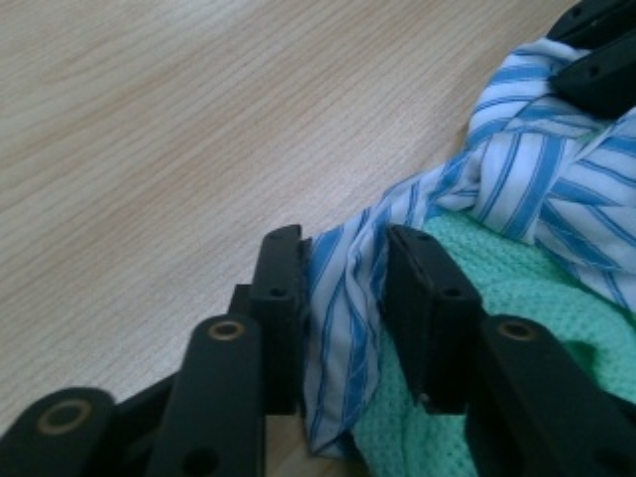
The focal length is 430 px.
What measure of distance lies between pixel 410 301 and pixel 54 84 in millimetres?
121

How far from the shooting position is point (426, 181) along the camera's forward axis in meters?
0.100

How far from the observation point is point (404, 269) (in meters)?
0.084

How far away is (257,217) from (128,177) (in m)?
0.038

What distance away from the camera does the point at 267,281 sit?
0.077 metres

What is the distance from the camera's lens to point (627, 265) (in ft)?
0.287

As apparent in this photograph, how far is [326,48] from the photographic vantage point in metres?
0.137

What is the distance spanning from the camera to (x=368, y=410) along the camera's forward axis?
0.285 ft

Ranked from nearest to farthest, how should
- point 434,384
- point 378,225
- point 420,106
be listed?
point 434,384
point 378,225
point 420,106

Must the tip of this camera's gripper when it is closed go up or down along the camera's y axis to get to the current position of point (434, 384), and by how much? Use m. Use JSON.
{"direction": "down", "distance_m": 0.018}

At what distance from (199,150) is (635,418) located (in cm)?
11.1

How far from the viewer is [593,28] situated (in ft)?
0.394

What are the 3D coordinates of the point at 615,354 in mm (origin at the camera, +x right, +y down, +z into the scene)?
(60, 24, 89)

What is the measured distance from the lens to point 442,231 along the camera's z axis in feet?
0.329

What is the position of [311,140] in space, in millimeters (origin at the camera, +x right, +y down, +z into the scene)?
(-2, -29, 126)

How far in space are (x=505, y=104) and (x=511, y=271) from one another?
0.045 meters

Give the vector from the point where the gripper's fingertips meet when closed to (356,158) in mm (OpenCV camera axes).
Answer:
(6, -31, 11)

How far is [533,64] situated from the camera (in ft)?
0.389

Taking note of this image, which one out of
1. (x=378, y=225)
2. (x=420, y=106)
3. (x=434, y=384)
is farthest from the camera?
(x=420, y=106)

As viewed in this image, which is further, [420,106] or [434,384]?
[420,106]

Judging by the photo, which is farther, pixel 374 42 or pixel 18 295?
pixel 374 42

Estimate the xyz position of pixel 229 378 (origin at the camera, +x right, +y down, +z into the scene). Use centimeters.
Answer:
(-1.2, 1.9, 5.8)

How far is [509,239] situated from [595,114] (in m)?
0.041

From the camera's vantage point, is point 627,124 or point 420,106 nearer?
point 627,124

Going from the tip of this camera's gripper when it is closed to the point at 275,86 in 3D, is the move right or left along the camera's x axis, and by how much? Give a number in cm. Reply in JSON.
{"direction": "left", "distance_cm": 1.8}

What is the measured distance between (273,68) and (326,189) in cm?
4.4

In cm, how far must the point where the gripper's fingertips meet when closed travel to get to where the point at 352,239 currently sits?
1.9
